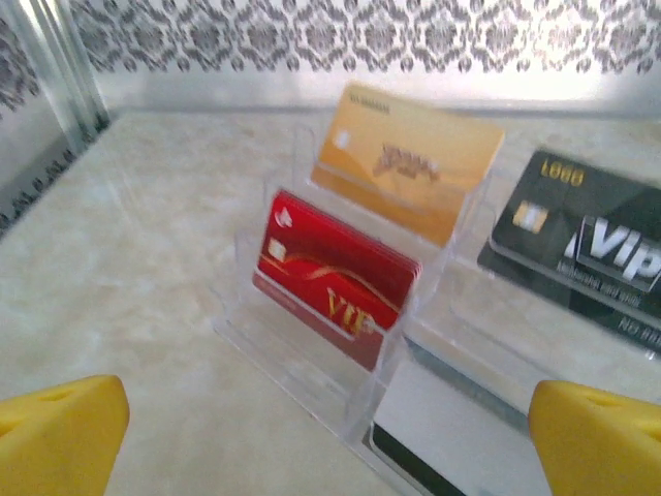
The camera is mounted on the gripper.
**Question:** Reading the photo row by row from the bottom, which of the red card at column 345, row 283 or the tan card at column 407, row 159 would you reach first?
A: the red card
B: the tan card
**Answer:** A: the red card

**Question:** Taking x as the pixel column, increasing rightward, which object would argmax over x return: the black card at column 576, row 233 or the tan card at column 407, row 159?
A: the black card
B: the tan card
**Answer:** A: the black card

**Question:** Seen from the camera, does reaching the black card at column 576, row 233 from its right put the hand between the tan card at column 407, row 159 and the black card at column 576, row 233?
A: no
B: yes
**Answer:** A: no

